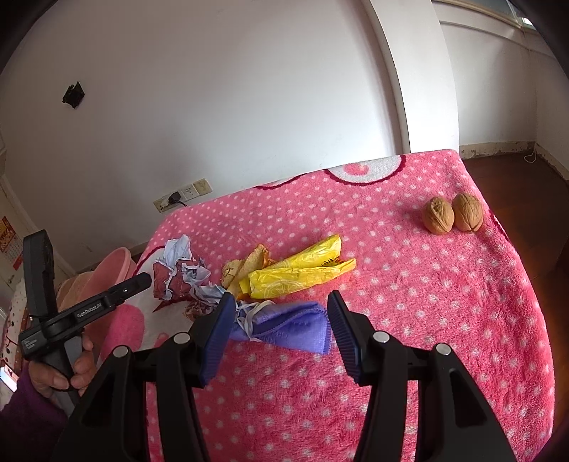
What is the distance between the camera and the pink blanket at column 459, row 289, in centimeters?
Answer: 12.7 centimeters
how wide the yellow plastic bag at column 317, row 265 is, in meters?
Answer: 0.029 meters
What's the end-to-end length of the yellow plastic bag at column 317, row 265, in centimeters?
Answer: 8.3 centimeters
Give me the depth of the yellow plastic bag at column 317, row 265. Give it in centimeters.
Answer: 18.4 centimeters
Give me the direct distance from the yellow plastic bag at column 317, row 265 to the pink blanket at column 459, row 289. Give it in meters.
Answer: 0.124 meters
